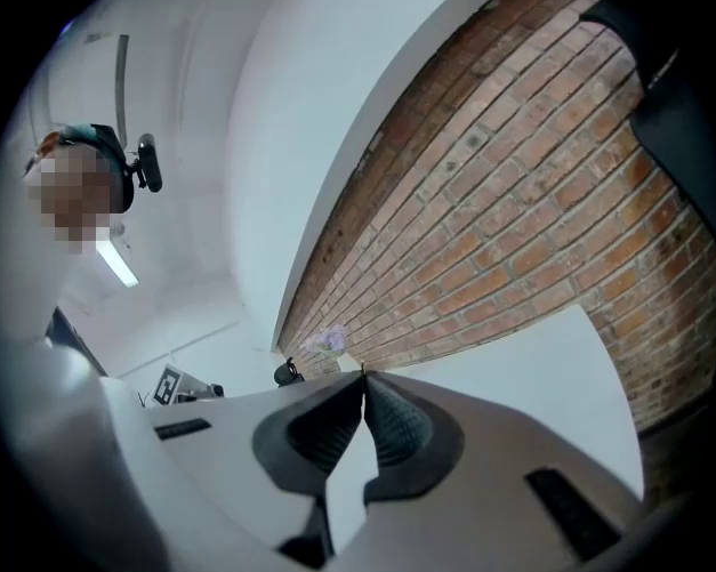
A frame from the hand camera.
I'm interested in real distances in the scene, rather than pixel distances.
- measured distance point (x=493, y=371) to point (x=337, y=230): 29.2 inches.
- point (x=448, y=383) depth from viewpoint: 16.5 inches.
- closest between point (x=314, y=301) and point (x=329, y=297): Point (x=329, y=297).
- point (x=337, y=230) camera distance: 28.9 inches.
